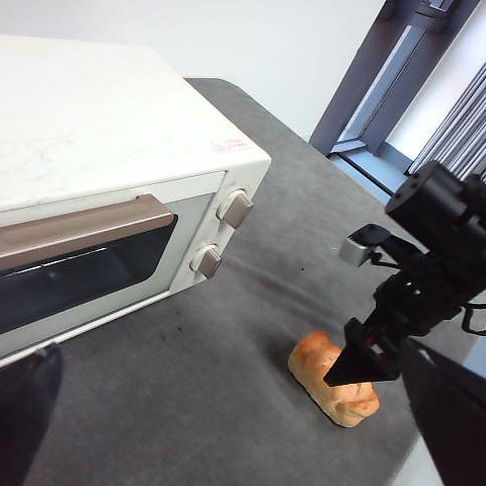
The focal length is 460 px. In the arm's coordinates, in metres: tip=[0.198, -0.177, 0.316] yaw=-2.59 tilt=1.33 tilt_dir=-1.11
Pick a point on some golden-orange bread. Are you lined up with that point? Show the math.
Golden-orange bread: at (311, 362)
Spot straight below the gripper: below the image
Offset right in the image ~ 0.182 m
Offset up in the image ~ 0.250 m
Image right, in the arm's axes = (cos(yaw), sin(yaw)) = (cos(-2.59), sin(-2.59)) = (-0.852, -0.524)
Image up, in the arm's axes = (-sin(yaw), cos(yaw)) = (0.524, -0.852)
Move = offset right * image right + offset up * image up = 0.182 * (-0.852, -0.524) + 0.250 * (0.524, -0.852) = (-0.024, -0.308) m
New position = tip + move = (0.198, -0.177) + (-0.024, -0.308) = (0.174, -0.485) m
Distance to move = sqrt((-0.024)**2 + (-0.308)**2) = 0.309 m
Lined up (within 0.02 m)? 0.309 >= 0.02, so no
